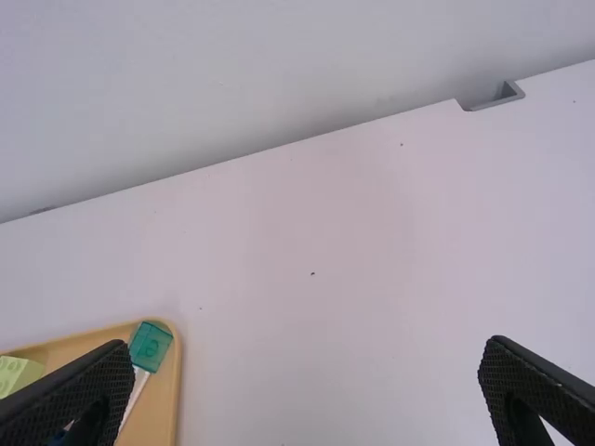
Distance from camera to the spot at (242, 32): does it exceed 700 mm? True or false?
False.
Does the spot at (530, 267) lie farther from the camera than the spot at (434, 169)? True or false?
False.
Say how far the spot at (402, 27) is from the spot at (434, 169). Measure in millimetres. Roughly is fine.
Approximately 150 mm.
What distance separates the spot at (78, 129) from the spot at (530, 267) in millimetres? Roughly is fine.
Approximately 471 mm.
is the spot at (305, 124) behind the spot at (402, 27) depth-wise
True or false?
True.
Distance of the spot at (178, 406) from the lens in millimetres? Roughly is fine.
Approximately 276 mm.
